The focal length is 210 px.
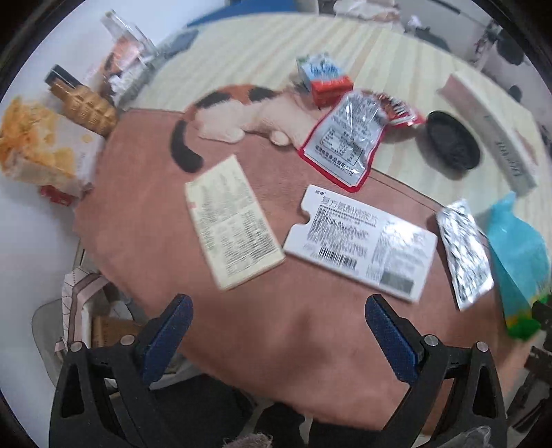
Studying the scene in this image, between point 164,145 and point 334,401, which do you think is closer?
point 334,401

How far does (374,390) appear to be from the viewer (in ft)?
0.57

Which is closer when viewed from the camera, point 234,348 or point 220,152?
point 234,348

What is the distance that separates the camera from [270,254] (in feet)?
0.71

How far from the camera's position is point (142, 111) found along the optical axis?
329mm

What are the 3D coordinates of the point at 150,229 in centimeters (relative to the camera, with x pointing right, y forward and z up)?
(-18.1, 26.1, 0.5)

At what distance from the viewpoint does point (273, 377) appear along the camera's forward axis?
200mm

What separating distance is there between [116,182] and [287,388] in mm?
424

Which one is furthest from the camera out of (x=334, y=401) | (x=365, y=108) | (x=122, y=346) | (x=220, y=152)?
(x=220, y=152)

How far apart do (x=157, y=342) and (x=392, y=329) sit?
0.327 feet

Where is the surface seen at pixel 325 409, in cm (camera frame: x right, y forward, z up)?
(5.5, 18.0, -20.9)

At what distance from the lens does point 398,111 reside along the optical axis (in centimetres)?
21.2

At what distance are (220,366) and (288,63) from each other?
47.3cm

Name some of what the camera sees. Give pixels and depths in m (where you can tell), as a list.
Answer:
- blue-green bag (516, 261)
- table (263, 44)
- pink cloth (145, 214): 0.268 m
- cream flattened carton (233, 224): 0.231 m
- black round lid (451, 144): 0.201 m
- calico cat-shaped plush (238, 113): 0.273 m

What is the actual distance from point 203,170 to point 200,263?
0.405ft

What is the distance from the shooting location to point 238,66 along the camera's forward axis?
30.2 centimetres

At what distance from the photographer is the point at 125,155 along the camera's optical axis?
308mm

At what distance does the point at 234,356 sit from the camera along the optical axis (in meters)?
0.21
